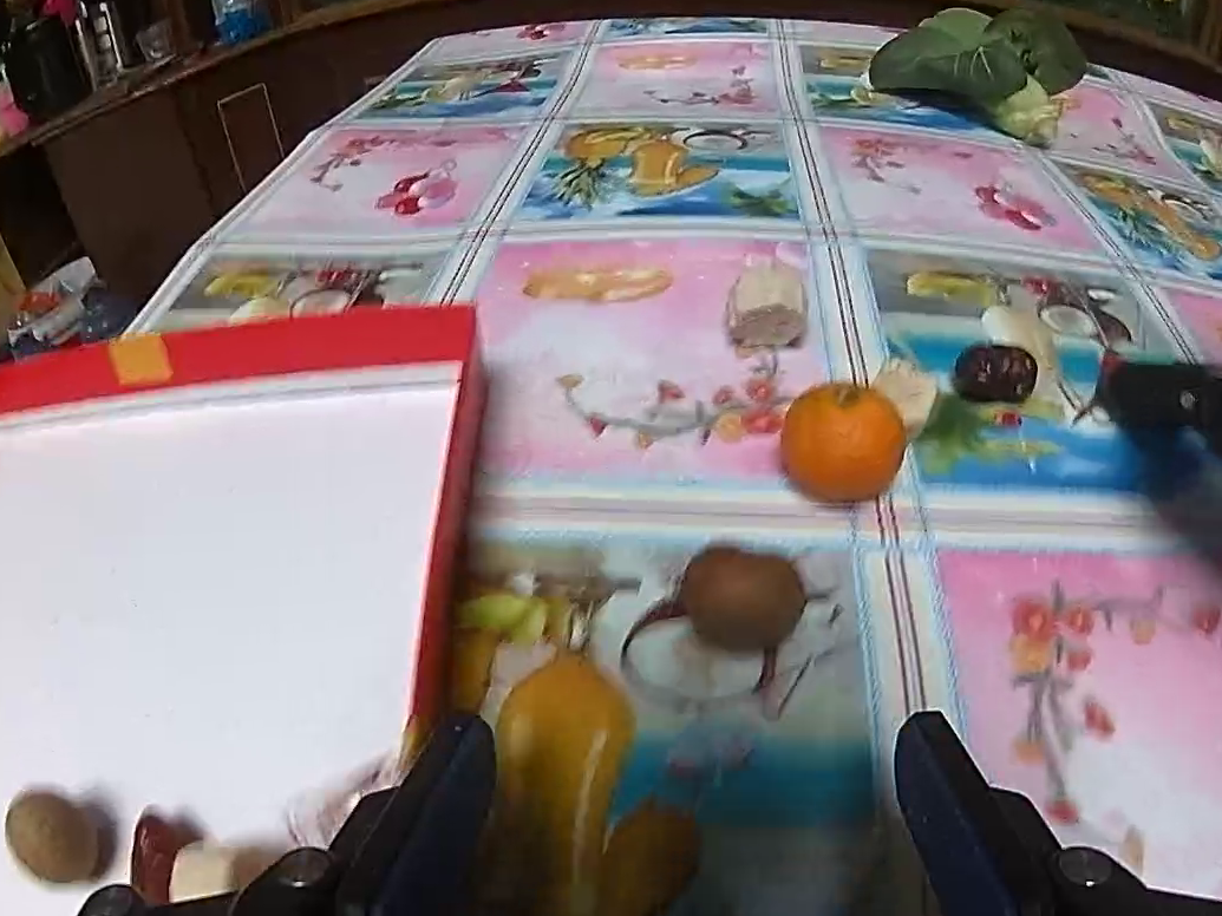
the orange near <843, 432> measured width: 1.3 inches
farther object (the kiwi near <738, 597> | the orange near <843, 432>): the orange
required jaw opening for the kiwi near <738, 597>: 1.0 inches
